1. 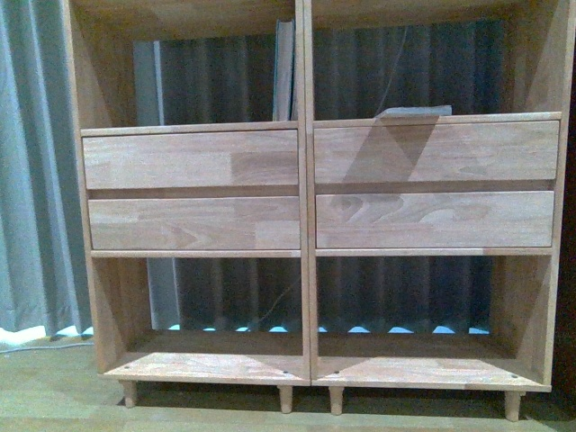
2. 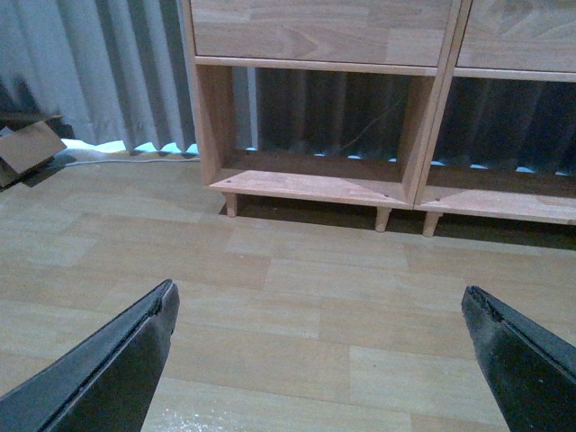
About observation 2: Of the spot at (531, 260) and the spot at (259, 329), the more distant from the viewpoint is the spot at (531, 260).
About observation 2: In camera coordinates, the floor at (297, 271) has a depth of 905 millimeters.
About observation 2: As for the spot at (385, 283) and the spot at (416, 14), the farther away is the spot at (385, 283).
